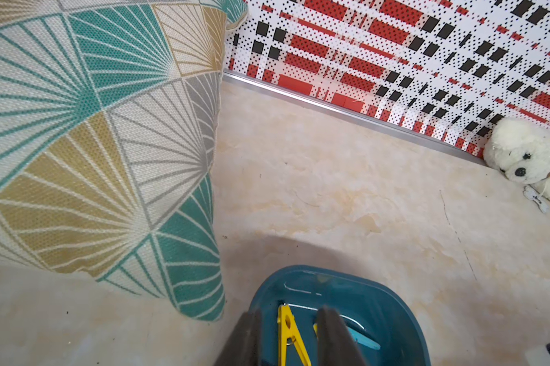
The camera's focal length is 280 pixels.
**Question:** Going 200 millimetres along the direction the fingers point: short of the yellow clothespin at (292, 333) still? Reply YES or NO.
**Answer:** NO

